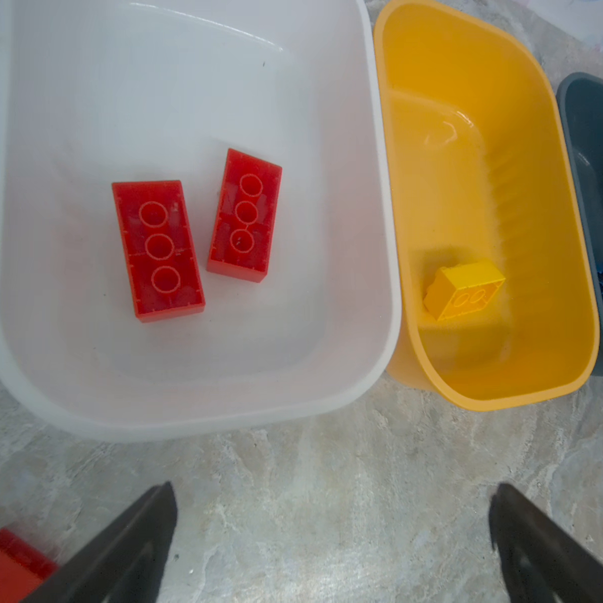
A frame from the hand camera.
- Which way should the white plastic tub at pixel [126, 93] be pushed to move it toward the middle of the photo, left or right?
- right
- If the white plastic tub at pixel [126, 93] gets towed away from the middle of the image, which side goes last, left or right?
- right
